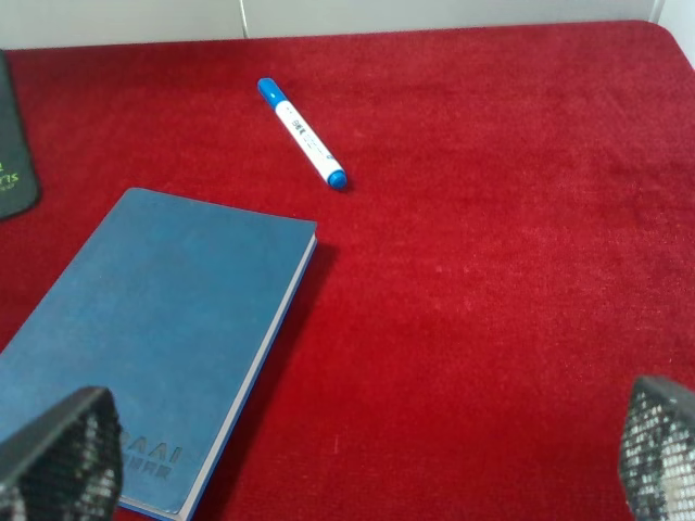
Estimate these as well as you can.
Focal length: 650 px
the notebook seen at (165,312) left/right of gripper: Left
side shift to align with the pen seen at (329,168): 15mm to the left
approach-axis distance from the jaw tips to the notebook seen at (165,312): 278mm
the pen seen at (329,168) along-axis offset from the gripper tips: 395mm
